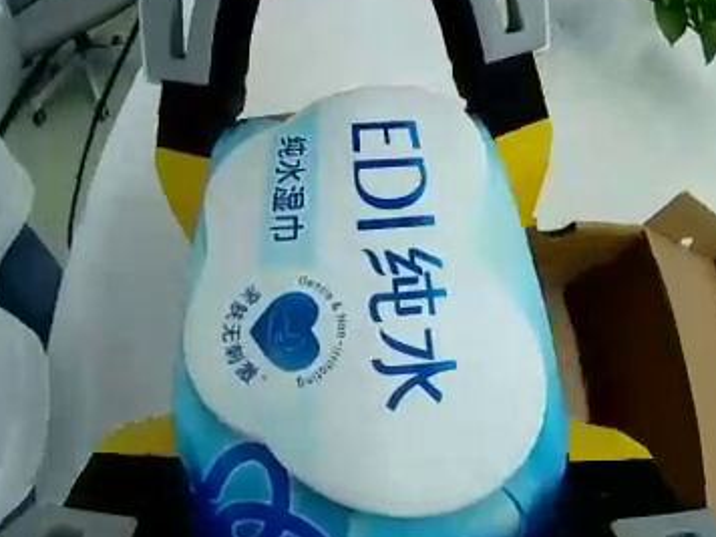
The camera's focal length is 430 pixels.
pixel column 451, row 192 range from camera:
95 mm.
camera range to pixel column 39, row 31:
1073 mm.
pixel column 451, row 322 distance to camera:
78 mm.
pixel column 489, row 369 distance from lens:
74 mm.
viewer distance to pixel column 714, row 324:
236 mm.
distance from pixel column 714, row 324 to pixel column 489, row 369:
297 mm.
pixel column 352, row 334 distance from lens:
77 mm.
